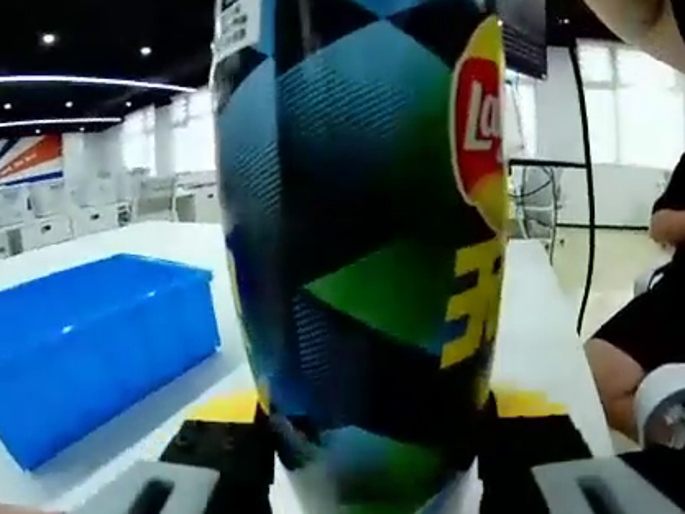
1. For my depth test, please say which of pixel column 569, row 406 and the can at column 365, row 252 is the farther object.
pixel column 569, row 406
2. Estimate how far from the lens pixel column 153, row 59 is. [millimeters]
3832 millimeters
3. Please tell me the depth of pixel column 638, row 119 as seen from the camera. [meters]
2.925 meters
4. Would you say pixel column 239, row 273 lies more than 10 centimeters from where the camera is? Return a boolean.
false
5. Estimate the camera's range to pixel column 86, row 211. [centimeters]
189.6 centimeters
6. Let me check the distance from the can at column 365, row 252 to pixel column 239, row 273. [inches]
1.0 inches
